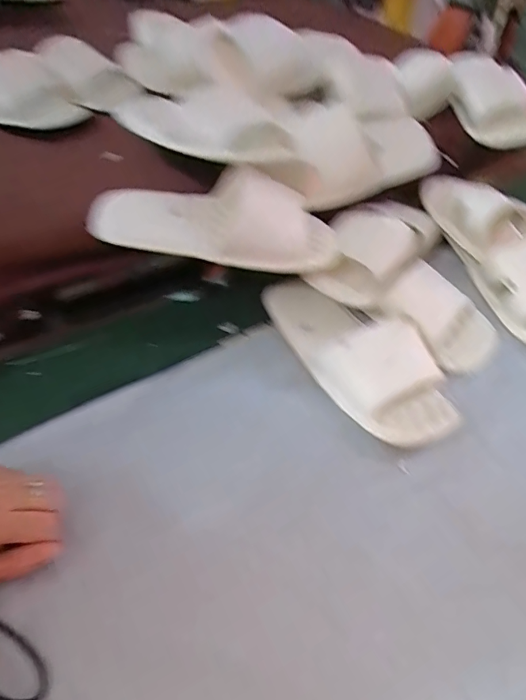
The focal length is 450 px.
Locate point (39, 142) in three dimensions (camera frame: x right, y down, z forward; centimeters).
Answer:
(-27.5, -25.6, 55.7)

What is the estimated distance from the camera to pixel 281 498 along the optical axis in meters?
0.370

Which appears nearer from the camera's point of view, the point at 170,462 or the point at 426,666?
the point at 426,666

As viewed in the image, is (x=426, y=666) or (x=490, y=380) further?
(x=490, y=380)

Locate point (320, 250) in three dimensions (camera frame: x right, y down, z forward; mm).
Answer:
(60, -103, 467)

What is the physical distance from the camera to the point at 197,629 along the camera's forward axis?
0.315m

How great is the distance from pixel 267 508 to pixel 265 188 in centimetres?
29.0

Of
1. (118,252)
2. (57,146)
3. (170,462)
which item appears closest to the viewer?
(170,462)

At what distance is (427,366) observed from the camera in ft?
1.369

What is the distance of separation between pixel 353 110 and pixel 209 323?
1.032 feet

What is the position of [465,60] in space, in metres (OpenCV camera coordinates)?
(0.283, -0.406, 0.633)

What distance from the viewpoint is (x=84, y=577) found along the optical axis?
0.322 meters

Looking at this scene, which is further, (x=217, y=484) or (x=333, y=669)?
(x=217, y=484)

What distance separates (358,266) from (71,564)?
1.251 ft

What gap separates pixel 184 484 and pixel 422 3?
118.5 centimetres

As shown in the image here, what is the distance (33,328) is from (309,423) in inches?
11.96

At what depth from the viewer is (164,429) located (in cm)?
39.8

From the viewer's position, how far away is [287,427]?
40.3cm

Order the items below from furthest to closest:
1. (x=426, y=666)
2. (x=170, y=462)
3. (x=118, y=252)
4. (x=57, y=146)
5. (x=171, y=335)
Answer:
(x=57, y=146)
(x=171, y=335)
(x=118, y=252)
(x=170, y=462)
(x=426, y=666)

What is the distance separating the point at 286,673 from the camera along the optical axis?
1.023 ft

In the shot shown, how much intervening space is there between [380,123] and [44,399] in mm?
507

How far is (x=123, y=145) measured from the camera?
495 millimetres

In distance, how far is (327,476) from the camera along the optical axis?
15.01 inches
